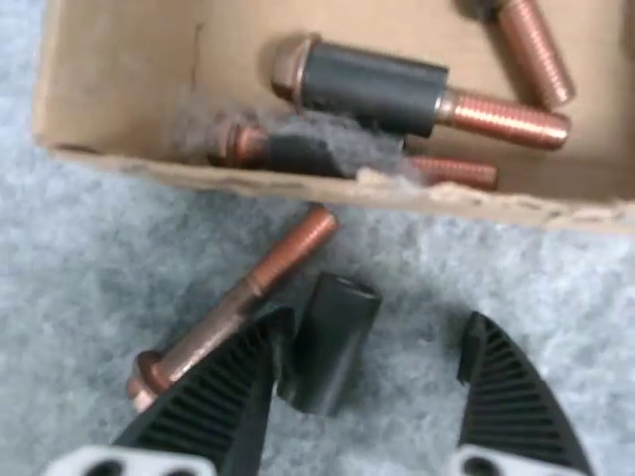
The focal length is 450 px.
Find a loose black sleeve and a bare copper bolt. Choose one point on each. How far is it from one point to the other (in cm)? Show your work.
Loose black sleeve: at (332, 342), depth ~ 11.8 cm
Bare copper bolt: at (239, 302), depth ~ 12.4 cm
Difference in the image plane ~ 2.8 cm
Depth difference = 12.4 - 11.8 = 0.6 cm
Straight-line distance = sqrt(difference in the image plane**2 + depth difference**2) = sqrt(2.8**2 + 0.6**2) = 2.9 cm
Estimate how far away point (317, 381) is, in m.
0.119
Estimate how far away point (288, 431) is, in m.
0.124
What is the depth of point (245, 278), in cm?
12.5
